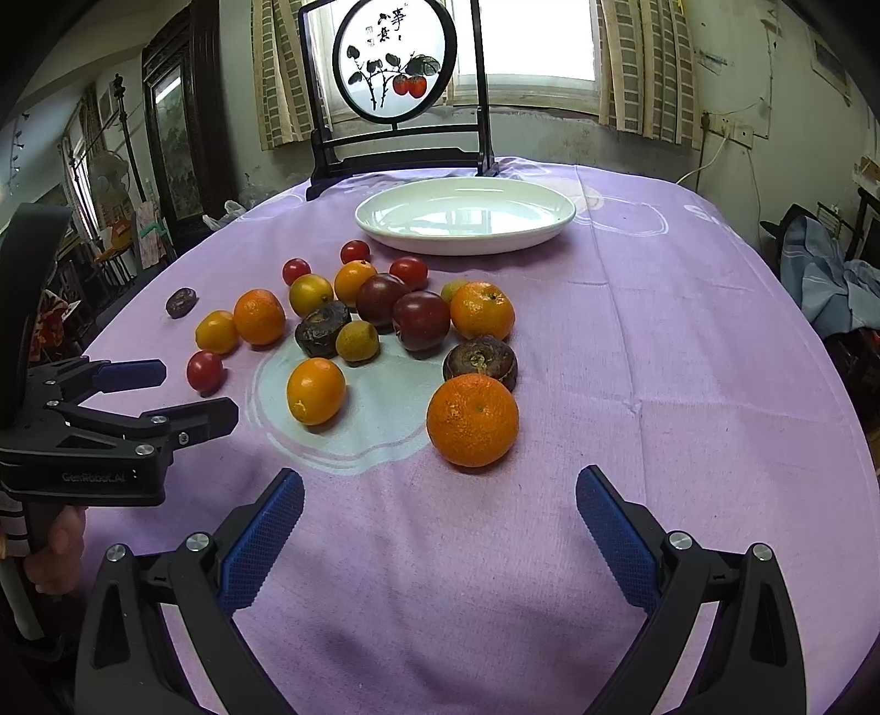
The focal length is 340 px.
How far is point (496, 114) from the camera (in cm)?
90.3
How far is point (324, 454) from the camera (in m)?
0.174
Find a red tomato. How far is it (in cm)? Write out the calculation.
Pixel: (411, 269)
Opposite edges: (396, 260), (427, 283)
Size in the image = √((427 - 396)² + (283 - 260)²) = 39 px
True size ≈ 3.2 cm
Distance from the camera = focal length × true size / size in the image = 340 × 3.2 / 39 = 27.9 cm
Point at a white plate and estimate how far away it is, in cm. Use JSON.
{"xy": [456, 214], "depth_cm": 39.4}
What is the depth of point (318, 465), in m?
0.169
